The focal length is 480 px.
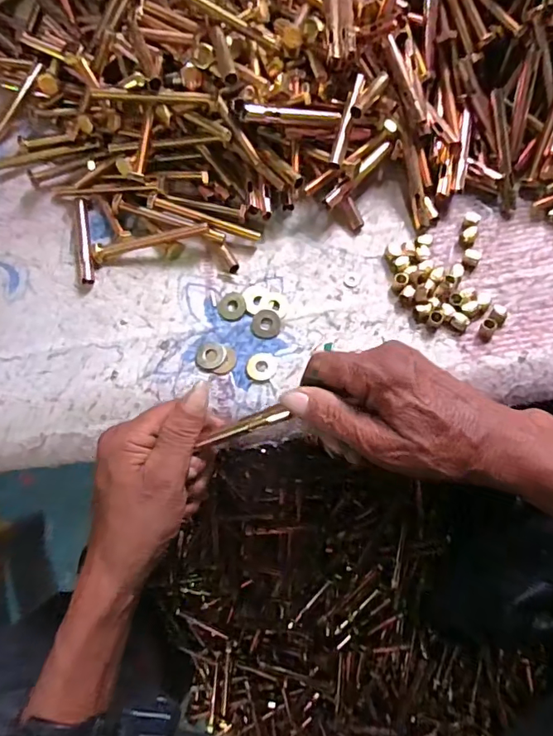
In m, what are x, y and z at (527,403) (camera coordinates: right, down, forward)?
(0.201, 0.029, 0.387)

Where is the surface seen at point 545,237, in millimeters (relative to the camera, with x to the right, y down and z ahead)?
(237, -115, 425)

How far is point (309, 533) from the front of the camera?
25.16 inches

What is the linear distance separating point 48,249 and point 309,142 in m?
0.254

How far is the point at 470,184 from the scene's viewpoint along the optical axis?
17.39 inches

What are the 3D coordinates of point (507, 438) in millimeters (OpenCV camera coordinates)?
(126, 39, 265)

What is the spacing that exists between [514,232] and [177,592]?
67.5 centimetres

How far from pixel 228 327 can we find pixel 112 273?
0.119 metres

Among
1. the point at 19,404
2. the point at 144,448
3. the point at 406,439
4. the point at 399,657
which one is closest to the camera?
the point at 406,439

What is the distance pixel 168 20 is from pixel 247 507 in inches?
21.98

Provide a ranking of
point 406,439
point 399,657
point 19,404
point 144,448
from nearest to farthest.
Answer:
point 406,439
point 144,448
point 19,404
point 399,657

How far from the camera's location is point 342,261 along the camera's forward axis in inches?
16.90

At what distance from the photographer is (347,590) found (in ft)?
2.070

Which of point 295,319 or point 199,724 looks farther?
point 199,724

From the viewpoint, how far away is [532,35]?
0.402m

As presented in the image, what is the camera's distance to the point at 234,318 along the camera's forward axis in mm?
415

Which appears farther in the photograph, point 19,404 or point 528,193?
point 528,193

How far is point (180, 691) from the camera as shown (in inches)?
28.52

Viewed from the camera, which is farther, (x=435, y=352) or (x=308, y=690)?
(x=308, y=690)

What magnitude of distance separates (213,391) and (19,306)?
191 millimetres

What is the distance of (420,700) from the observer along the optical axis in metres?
0.698

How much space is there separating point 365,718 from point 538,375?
61.4 centimetres

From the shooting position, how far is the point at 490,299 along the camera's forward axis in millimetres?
400
